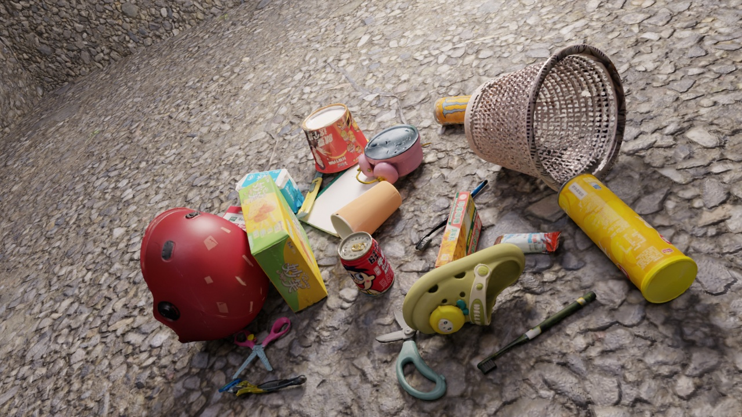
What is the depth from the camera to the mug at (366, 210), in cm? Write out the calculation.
Opposite edges: (337, 233), (398, 191)
Actual span parallel to the image plane ≈ 13.7 cm
Span in pixels = √((398 - 337)² + (233 - 191)²) = 74 px
Focal length ≈ 530 px
Depth = focal length · actual span / span in pixels = 530 · 13.7 / 74 = 98.1 cm
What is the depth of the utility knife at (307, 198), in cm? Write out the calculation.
Opposite edges: (321, 173), (300, 220)
Actual span parallel to the image plane ≈ 11.2 cm
Span in pixels = √((321 - 300)² + (220 - 173)²) = 51 px
Depth = focal length · actual span / span in pixels = 530 · 11.2 / 51 = 116.4 cm
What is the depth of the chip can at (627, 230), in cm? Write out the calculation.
Opposite edges: (569, 180), (682, 293)
Actual span parallel to the image plane ≈ 22.0 cm
Span in pixels = √((682 - 569)² + (293 - 180)²) = 160 px
Depth = focal length · actual span / span in pixels = 530 · 22.0 / 160 = 72.9 cm
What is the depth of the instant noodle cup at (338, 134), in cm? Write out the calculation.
Opposite edges: (326, 106), (346, 169)
Actual span parallel to the image plane ≈ 14.8 cm
Span in pixels = √((346 - 326)² + (169 - 106)²) = 66 px
Depth = focal length · actual span / span in pixels = 530 · 14.8 / 66 = 118.8 cm
